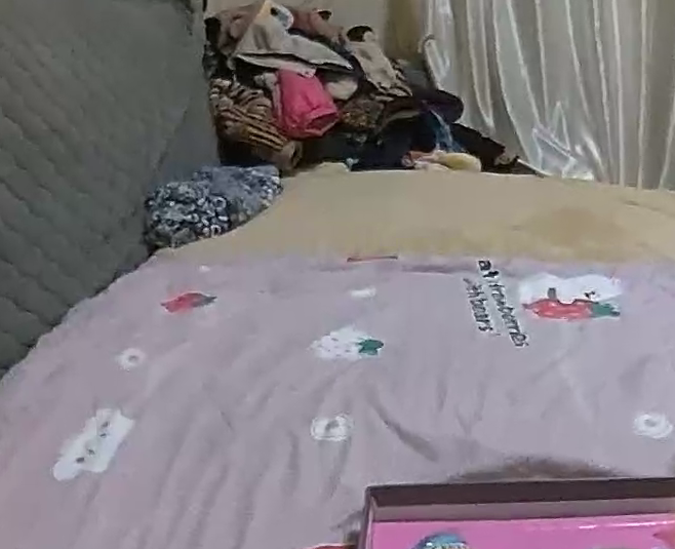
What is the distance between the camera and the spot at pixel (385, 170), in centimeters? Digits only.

175.0

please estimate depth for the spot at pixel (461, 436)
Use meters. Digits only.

0.475

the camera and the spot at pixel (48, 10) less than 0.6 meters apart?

No.

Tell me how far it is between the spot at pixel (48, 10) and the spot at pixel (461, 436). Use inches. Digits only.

39.0

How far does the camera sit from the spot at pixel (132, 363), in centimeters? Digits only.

63.7

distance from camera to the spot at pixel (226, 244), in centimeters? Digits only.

108.9

